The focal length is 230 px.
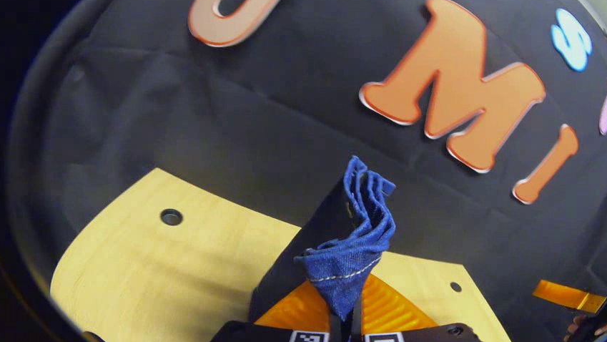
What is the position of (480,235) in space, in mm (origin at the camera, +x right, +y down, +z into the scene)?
(589, 254, 579)

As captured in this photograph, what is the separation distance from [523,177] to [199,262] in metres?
0.862

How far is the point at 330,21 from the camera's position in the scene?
12.73 inches

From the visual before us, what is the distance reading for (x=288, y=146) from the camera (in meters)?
0.489

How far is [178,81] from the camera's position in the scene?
440 millimetres

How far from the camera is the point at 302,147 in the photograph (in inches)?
19.10

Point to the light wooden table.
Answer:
(126, 267)

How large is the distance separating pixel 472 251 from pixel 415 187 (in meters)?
0.490

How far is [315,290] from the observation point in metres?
0.105

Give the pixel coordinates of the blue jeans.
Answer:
(357, 235)

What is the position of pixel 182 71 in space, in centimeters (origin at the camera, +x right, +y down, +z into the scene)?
(-28.8, -25.1, 42.4)

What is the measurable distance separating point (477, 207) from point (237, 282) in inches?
26.17

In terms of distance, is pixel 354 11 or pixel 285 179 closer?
pixel 354 11

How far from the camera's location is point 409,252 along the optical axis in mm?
678

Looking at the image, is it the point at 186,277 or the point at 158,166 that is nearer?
the point at 186,277

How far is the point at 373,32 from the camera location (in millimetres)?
325

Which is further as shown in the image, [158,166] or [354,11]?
[158,166]

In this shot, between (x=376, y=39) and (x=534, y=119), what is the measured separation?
1.451ft

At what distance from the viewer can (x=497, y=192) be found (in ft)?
1.529
